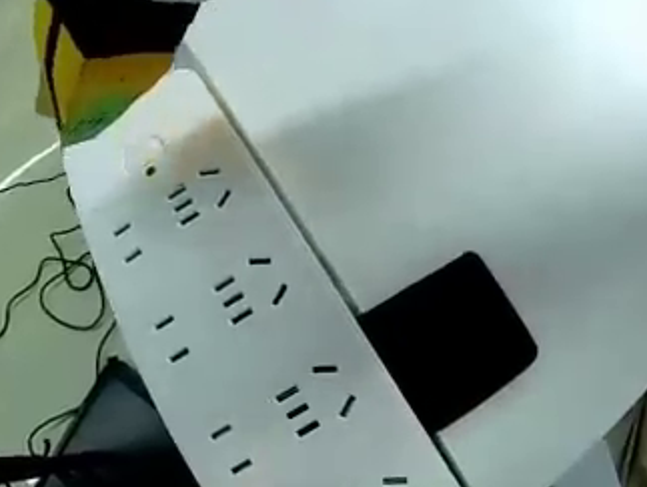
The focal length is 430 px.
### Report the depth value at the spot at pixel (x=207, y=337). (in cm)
Depth: 13.2 cm.

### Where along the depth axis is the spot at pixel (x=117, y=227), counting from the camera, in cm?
Its depth is about 14.8 cm.

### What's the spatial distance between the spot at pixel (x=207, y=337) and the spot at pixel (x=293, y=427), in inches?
Just about 1.6 in.

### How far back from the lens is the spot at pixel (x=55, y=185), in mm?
About 1017 mm.

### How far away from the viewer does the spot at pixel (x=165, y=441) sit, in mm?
727 mm, roughly.

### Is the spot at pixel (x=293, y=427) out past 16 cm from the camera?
no

